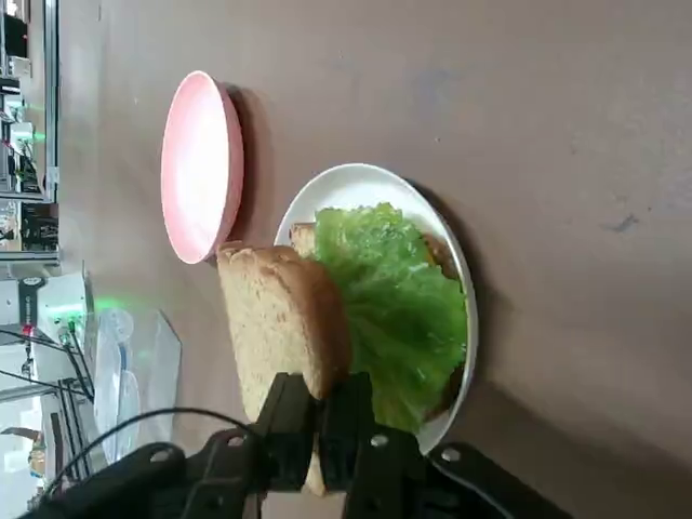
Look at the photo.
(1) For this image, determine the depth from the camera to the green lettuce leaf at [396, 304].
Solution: 0.201 m.
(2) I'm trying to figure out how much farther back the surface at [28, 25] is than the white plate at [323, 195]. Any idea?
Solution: 2.372 m.
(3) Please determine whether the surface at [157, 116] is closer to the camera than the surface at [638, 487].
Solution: No.
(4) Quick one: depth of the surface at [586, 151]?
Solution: 0.170 m.
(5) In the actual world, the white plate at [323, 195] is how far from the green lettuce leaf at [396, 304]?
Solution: 0.114 m.
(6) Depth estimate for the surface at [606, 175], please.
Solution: 0.165 m.
